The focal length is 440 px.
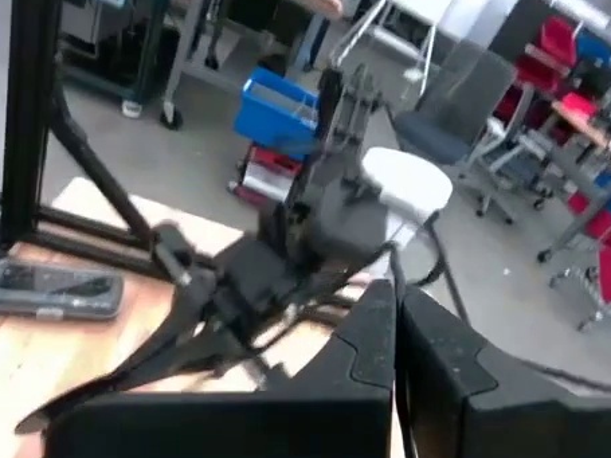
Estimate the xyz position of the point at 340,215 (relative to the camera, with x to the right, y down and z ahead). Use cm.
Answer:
(2.6, -1.0, 31.6)

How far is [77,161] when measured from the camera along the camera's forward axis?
59.7 cm

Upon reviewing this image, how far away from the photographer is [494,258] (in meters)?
2.99

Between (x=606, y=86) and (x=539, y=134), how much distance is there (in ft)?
3.44

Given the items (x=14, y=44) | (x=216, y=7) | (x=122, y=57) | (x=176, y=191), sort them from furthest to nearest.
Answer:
(x=216, y=7) → (x=122, y=57) → (x=176, y=191) → (x=14, y=44)

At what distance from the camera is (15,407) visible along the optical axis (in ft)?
1.68

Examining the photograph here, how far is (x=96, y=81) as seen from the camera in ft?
7.71

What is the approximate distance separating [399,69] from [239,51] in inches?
91.28

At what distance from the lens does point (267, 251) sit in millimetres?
313

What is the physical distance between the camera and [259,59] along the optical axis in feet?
9.87

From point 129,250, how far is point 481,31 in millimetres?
4672

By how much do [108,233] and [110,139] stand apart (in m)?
1.67

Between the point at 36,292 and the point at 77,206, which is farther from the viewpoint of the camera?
the point at 77,206

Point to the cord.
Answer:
(396, 267)

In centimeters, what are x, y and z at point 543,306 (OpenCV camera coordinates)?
(158.5, 52.0, 273.1)

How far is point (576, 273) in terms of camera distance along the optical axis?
9.893ft

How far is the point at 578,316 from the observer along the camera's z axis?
2.83 m

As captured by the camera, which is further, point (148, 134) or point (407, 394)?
point (148, 134)
